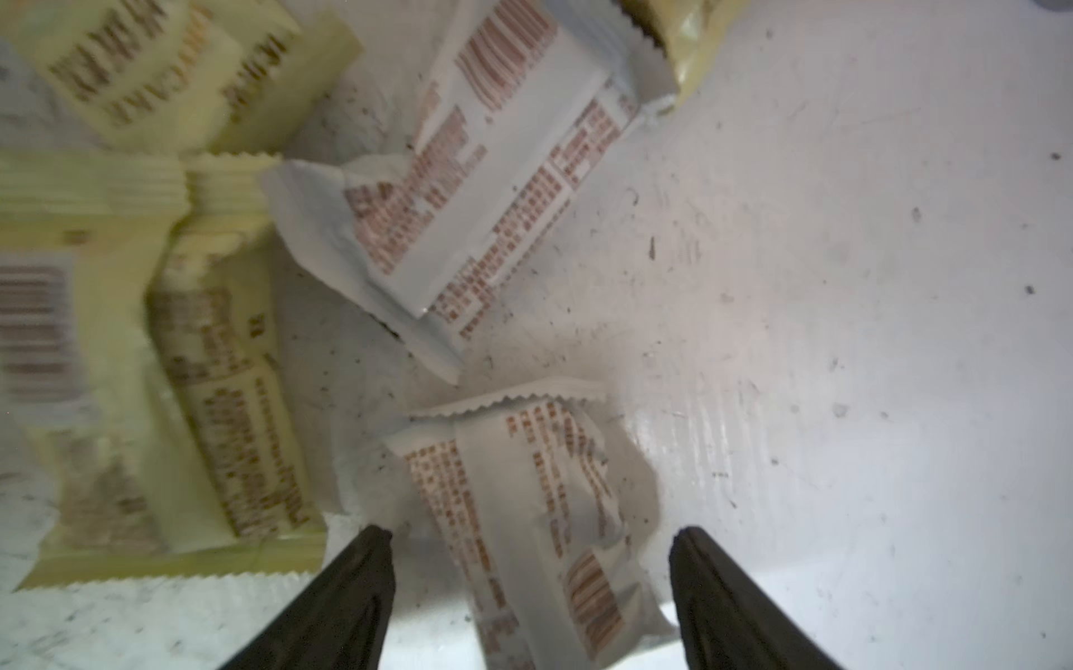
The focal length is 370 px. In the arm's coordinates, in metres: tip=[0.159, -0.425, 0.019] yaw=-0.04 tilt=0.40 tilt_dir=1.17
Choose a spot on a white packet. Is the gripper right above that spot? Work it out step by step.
White packet: pixel (523, 492)
Spot straight below the gripper: (535, 545)
Gap right in the image ~ -0.005 m
Gap up in the image ~ 0.019 m
Image right, in the arm's axes = (cos(yaw), sin(yaw)) = (cos(-0.04), sin(-0.04)) = (0.999, -0.040)
Image up, in the arm's axes = (-sin(yaw), cos(yaw)) = (0.040, 0.999)
Move = gap right * image right + gap up * image up = -0.005 * (0.999, -0.040) + 0.019 * (0.040, 0.999) = (-0.004, 0.019) m
Goal = tip + move = (0.159, -0.425) + (-0.004, 0.019) = (0.155, -0.406) m
Distance to move = sqrt((-0.004)**2 + 0.019**2) = 0.019 m
Lined up (within 0.02 m)? 0.019 < 0.02, so yes
